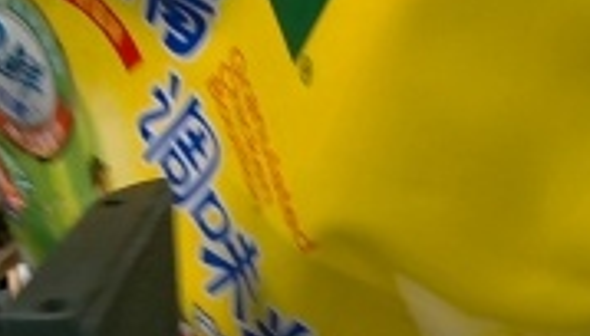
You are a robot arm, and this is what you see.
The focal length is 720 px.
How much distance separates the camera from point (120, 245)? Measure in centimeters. 8.3 cm
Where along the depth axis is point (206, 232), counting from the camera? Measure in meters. 0.112 m
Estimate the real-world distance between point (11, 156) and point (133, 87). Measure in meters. 0.058 m
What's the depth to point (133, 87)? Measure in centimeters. 12.4 cm
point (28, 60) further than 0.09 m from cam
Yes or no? Yes
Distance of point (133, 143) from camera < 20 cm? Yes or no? Yes
